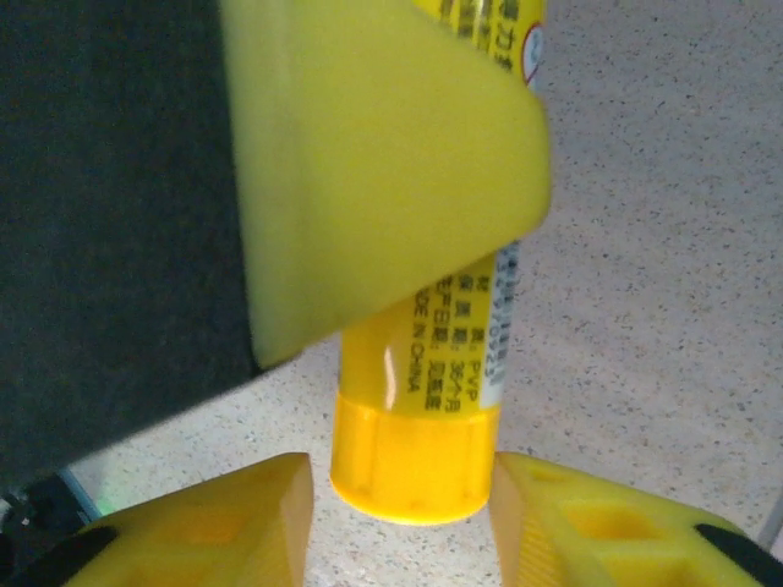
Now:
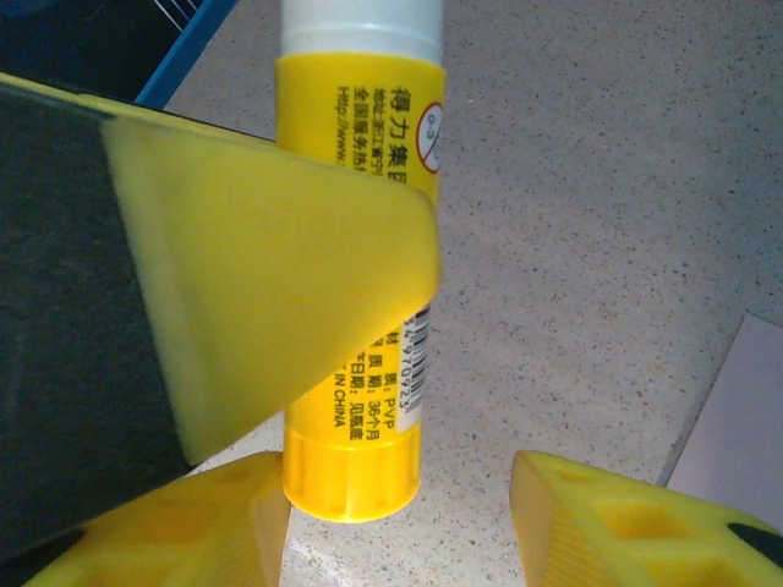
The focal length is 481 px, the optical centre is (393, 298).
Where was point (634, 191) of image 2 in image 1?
[731, 161]
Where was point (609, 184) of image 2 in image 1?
[699, 154]
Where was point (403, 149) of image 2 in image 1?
moved
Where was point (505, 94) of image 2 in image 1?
[570, 58]
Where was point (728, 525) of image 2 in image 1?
on the gripper
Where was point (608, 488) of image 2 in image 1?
on the gripper
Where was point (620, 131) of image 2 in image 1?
[713, 92]
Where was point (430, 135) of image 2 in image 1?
moved
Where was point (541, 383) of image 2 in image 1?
[613, 389]
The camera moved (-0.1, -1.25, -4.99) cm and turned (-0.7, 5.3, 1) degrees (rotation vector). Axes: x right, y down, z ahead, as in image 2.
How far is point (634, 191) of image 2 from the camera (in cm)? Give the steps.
In image 1: (731, 161)
Lens distortion: small
With the camera's turn undone = (731, 161) rotated by (0.7, -5.3, -1) degrees = (667, 157)
Parallax in y = 157 − 191 = -34 px
Pixels from centre = 157 − 298 = -141 px
Depth = (focal length × move down − pixels from centre × move ahead) / parallax = (481 × (-1.25) − (-141) × (-4.99)) / (-34) = (-601.25 − 703.59) / (-34) = -1304.84 / (-34) = 38.4 cm
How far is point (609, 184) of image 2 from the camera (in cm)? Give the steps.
In image 1: (699, 154)
Lens distortion: small
With the camera's turn undone = (699, 154) rotated by (0.7, -5.3, -1) degrees = (638, 150)
Parallax in y = 150 − 184 = -34 px
Pixels from centre = 150 − 298 = -148 px
Depth = (focal length × move down − pixels from centre × move ahead) / parallax = (481 × (-1.25) − (-148) × (-4.99)) / (-34) = (-601.25 − 738.52) / (-34) = -1339.77 / (-34) = 39.4 cm
